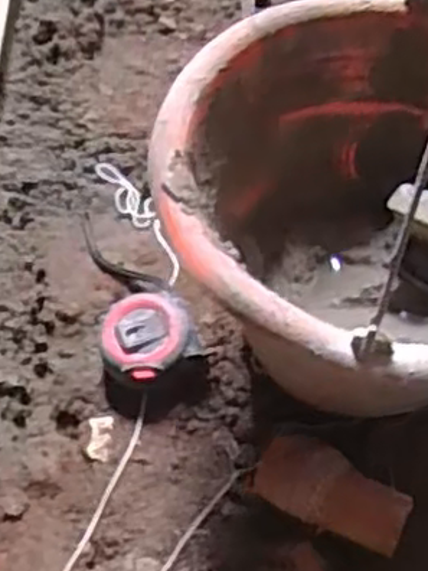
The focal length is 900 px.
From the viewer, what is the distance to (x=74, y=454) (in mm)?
568

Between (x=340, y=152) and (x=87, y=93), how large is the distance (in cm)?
23.1

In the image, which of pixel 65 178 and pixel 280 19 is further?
pixel 65 178

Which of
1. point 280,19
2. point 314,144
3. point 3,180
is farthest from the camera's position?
point 3,180

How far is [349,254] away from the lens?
1.946 ft

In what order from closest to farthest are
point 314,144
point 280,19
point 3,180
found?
point 280,19
point 314,144
point 3,180

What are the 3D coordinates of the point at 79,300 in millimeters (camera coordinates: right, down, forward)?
(-89, 11, 615)

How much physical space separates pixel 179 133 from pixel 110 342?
15.4cm

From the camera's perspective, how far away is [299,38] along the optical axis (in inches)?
20.76

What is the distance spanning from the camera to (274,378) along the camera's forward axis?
58.3 cm

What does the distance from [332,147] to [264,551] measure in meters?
0.26

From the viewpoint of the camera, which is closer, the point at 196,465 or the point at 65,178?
the point at 196,465

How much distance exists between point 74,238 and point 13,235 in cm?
4.1

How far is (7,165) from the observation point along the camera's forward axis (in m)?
0.67

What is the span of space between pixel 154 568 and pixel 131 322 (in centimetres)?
15.3

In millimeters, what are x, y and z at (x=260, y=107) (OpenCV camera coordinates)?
(28, -105, 546)

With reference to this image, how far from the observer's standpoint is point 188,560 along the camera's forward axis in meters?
0.52

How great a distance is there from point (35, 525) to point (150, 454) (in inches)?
3.16

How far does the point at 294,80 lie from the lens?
21.59 inches

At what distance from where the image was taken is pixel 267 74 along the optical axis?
53.4cm

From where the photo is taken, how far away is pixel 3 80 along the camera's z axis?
0.70 meters

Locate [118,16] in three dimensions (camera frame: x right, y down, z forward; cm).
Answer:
(-7.6, -21.7, 76.1)
